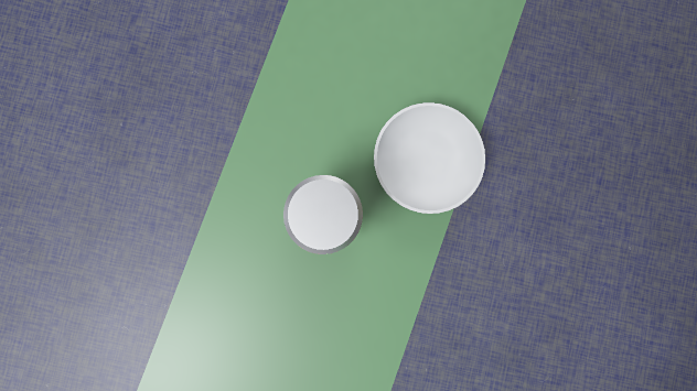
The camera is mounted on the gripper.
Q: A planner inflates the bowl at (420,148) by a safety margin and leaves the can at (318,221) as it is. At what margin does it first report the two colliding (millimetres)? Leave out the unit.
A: 30
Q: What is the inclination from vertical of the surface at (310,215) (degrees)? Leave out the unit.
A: 90
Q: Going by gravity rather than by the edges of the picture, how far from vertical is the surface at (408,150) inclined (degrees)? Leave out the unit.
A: 90
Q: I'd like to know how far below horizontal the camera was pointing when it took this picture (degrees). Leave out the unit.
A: 87
